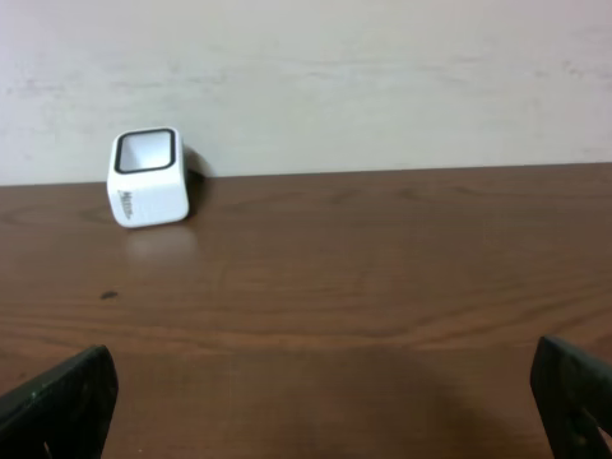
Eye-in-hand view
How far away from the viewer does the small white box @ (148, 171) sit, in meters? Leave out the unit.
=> 0.477
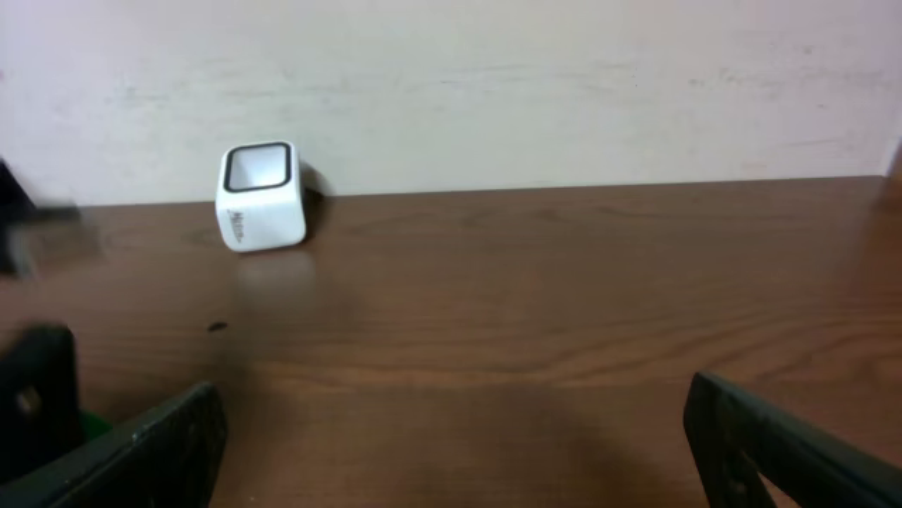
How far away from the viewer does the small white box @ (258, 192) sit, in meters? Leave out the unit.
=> 0.471
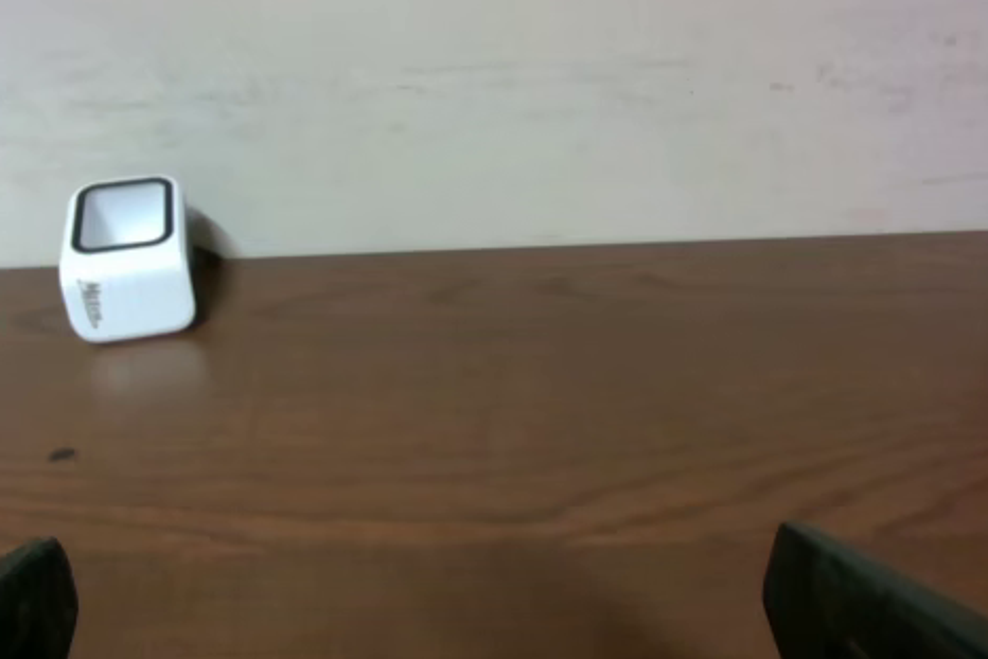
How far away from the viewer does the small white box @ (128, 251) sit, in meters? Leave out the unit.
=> 0.474
